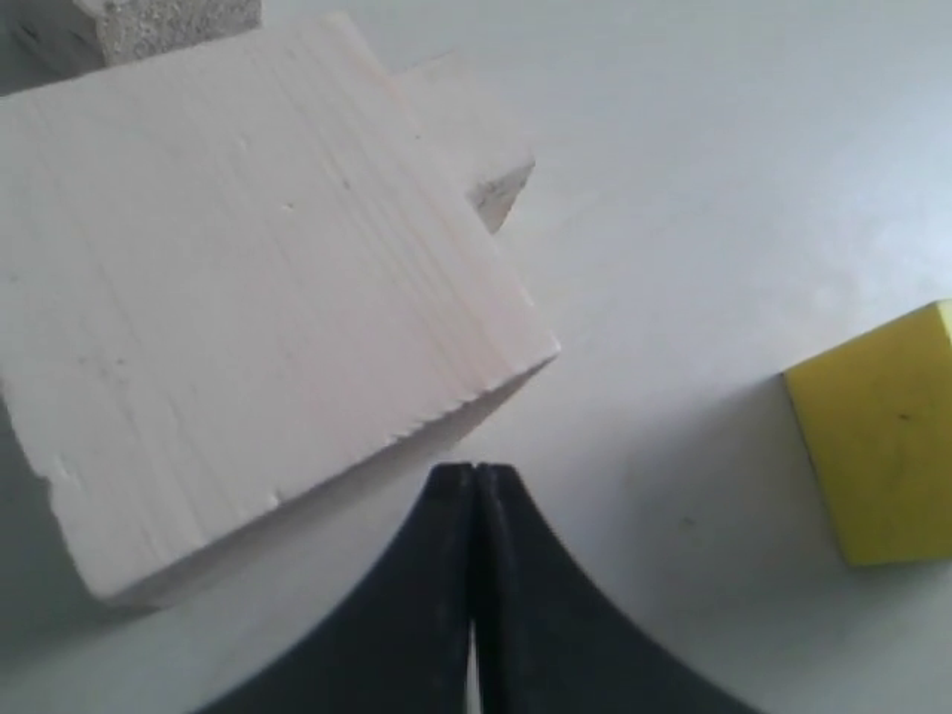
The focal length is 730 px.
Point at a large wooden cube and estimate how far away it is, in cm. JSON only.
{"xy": [255, 284], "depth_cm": 11.6}
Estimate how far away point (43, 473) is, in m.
0.099
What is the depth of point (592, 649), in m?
0.069
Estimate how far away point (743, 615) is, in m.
0.200
